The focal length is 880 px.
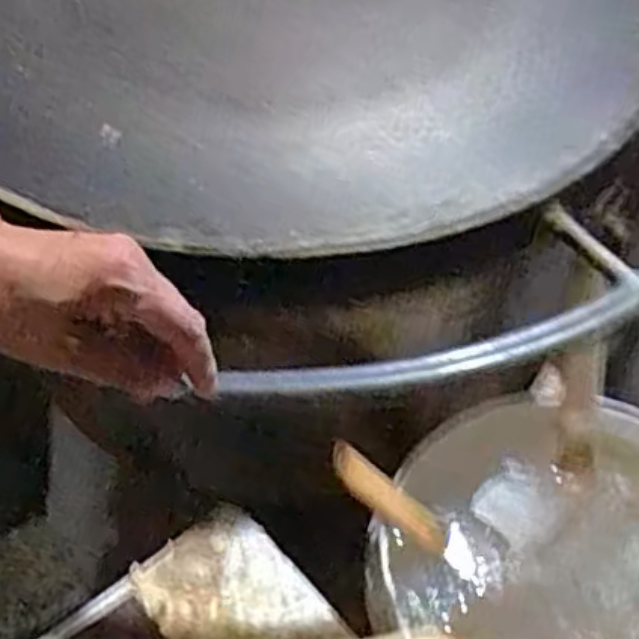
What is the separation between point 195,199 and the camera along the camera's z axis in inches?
24.21

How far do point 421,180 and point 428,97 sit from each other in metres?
0.111

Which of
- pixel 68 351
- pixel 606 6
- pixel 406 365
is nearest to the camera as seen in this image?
pixel 68 351

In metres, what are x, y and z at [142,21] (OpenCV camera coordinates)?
(-0.148, -0.245, 0.755)

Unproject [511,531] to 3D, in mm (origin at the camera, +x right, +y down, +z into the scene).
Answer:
(154, 171, 692)

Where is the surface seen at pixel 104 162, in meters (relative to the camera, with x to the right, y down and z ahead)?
(-0.157, -0.113, 0.653)

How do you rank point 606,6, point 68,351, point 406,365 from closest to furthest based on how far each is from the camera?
point 68,351 → point 406,365 → point 606,6

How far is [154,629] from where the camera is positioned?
59.5 centimetres

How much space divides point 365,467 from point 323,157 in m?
0.217

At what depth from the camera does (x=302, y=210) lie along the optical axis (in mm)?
585

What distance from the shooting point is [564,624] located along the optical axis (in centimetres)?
64.4

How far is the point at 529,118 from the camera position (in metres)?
0.664

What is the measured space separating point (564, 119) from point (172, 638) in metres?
0.465

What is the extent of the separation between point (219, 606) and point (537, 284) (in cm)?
32.6

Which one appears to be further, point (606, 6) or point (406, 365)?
point (606, 6)

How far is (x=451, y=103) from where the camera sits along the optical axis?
0.678m

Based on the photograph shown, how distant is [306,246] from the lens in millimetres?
563

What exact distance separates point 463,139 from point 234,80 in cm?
18.3

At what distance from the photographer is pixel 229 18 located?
2.522 ft

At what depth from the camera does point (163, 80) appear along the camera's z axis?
2.271ft

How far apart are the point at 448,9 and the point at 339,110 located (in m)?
0.185
